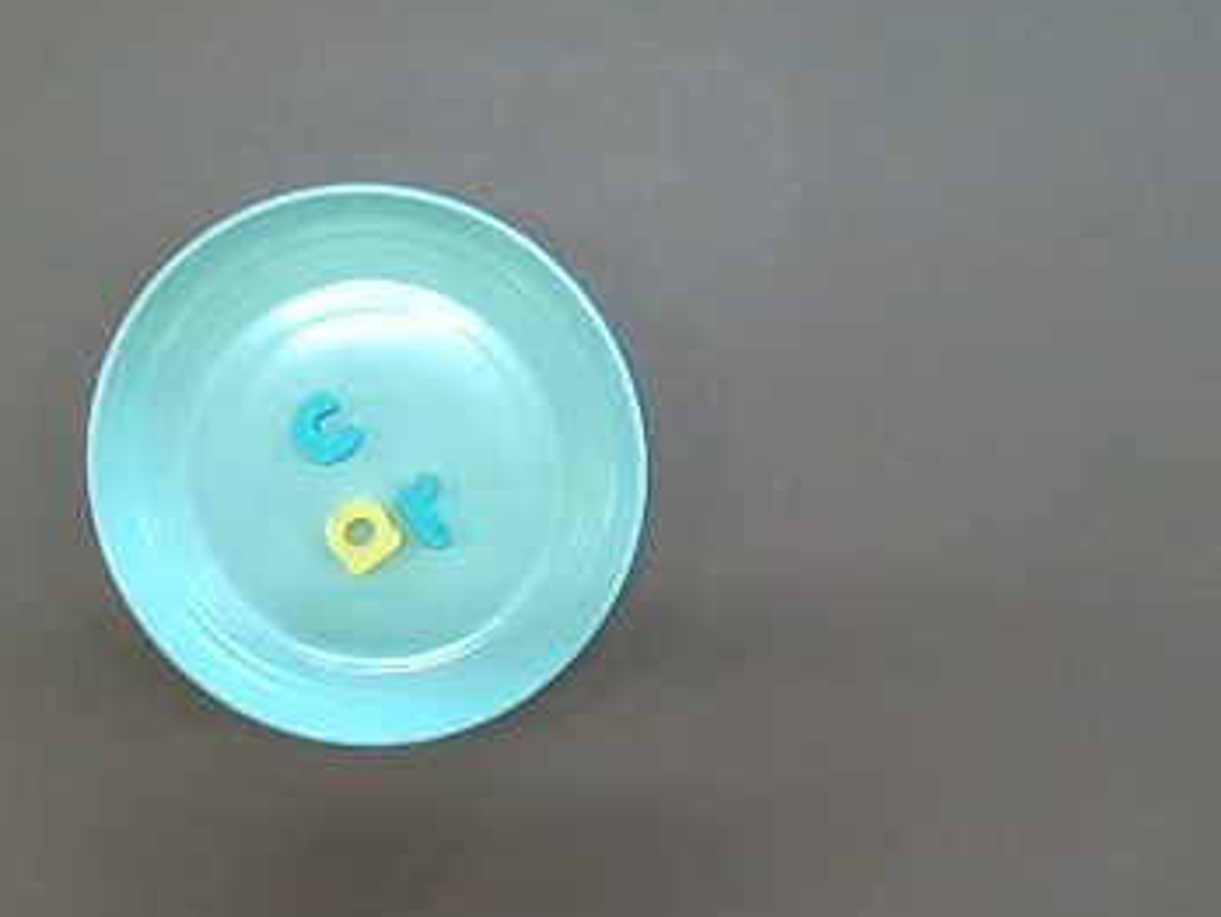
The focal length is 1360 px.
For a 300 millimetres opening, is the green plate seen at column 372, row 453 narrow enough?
Yes
